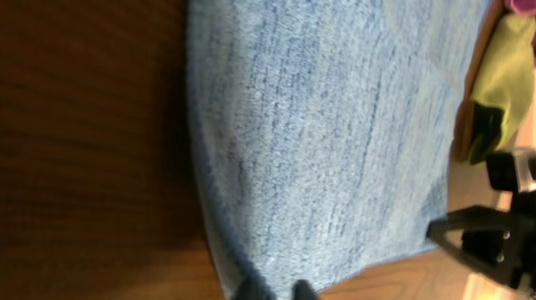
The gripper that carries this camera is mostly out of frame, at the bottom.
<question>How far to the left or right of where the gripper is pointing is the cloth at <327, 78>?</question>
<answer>I'd say 0.024 metres to the right.</answer>
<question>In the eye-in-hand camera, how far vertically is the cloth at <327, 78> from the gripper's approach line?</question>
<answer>You need 0.050 metres up.</answer>
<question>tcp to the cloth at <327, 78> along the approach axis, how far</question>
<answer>About 0.077 metres along the axis.</answer>
